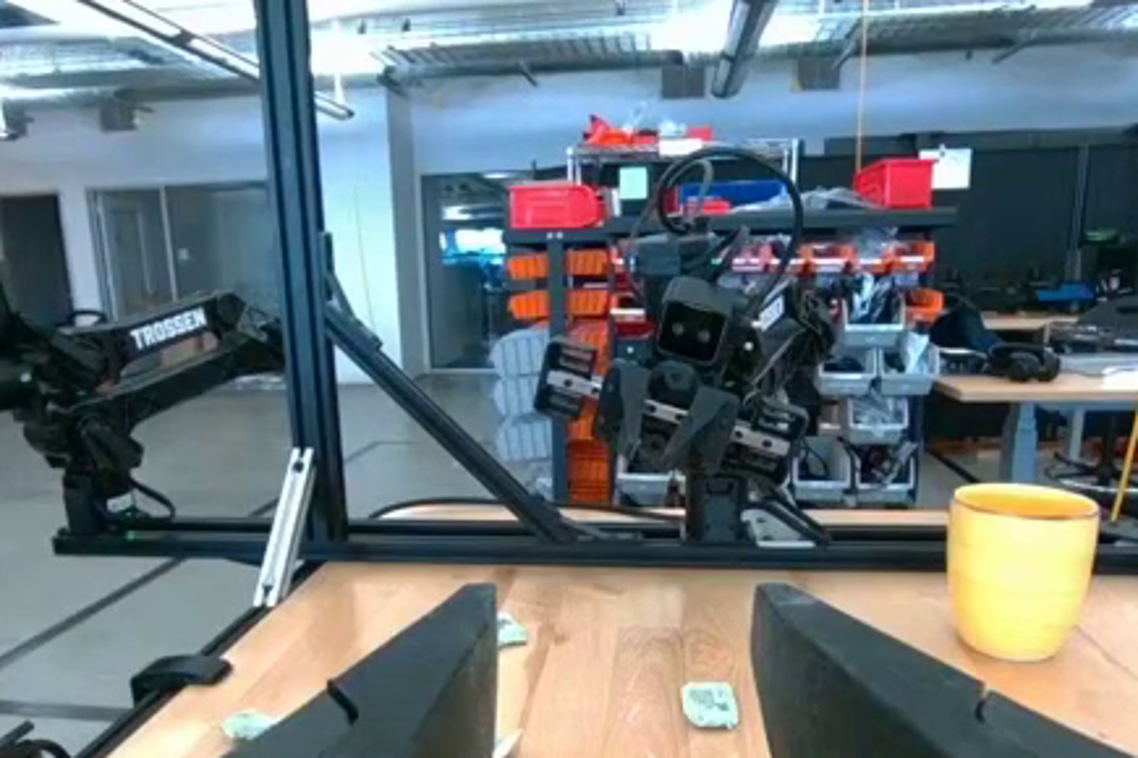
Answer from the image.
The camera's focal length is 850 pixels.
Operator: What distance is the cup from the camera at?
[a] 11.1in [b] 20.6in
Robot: [b]
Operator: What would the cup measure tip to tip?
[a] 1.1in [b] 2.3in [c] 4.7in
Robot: [c]
